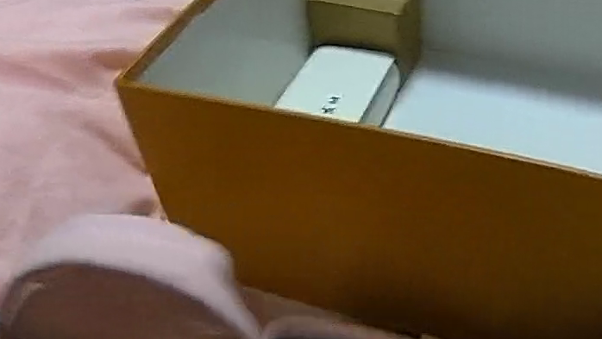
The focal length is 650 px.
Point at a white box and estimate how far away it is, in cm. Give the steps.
Position in the image: (341, 85)
Edges: (296, 75), (395, 93)
Apparent size = √((395 - 296)² + (93 - 75)²) = 101 px
Actual size ≈ 5.9 cm
Distance = focal length · actual size / apparent size = 650 · 5.9 / 101 = 38.0 cm
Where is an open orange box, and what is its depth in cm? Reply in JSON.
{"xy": [483, 235], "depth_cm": 22.1}
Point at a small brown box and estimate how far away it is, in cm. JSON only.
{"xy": [361, 11], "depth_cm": 36.9}
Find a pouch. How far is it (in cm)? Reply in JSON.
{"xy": [128, 312], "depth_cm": 15.8}
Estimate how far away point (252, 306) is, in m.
0.304
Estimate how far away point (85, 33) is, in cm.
36.1
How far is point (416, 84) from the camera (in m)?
0.403
